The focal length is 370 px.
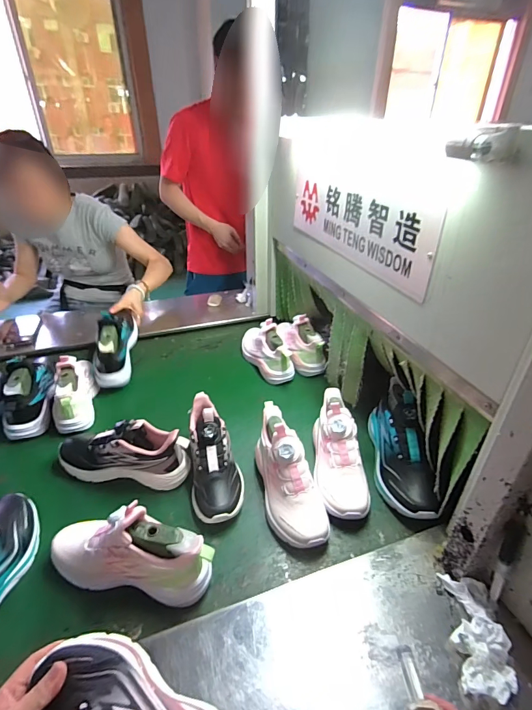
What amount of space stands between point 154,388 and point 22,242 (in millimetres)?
763

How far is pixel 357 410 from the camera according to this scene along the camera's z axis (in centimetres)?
81.3

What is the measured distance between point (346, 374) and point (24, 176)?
108.6cm

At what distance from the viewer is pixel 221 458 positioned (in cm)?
65.4

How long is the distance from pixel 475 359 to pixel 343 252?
13.03 inches

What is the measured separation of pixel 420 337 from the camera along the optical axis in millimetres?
554

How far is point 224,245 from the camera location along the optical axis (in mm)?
1365

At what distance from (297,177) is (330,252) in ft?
0.636

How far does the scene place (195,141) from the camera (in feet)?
4.104

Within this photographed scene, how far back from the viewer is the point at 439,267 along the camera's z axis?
49.2 cm

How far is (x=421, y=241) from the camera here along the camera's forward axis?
513mm

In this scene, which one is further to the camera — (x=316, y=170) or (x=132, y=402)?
(x=132, y=402)

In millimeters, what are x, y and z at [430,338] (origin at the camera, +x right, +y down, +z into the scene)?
(237, -24, 534)

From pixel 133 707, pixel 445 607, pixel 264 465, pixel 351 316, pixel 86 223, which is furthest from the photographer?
pixel 86 223

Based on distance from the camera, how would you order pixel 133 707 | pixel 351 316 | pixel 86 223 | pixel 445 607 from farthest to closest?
pixel 86 223, pixel 351 316, pixel 445 607, pixel 133 707

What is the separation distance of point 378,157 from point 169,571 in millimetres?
667

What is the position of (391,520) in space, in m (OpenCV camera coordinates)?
(0.206, 0.273, 0.615)

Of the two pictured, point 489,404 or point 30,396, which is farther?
point 30,396

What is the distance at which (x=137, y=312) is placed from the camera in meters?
1.055

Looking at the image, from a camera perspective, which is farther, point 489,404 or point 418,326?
point 418,326

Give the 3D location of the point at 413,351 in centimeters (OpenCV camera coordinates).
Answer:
(23.2, -0.6, 58.3)

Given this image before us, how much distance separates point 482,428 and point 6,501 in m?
0.726

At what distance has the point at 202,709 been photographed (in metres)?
0.360
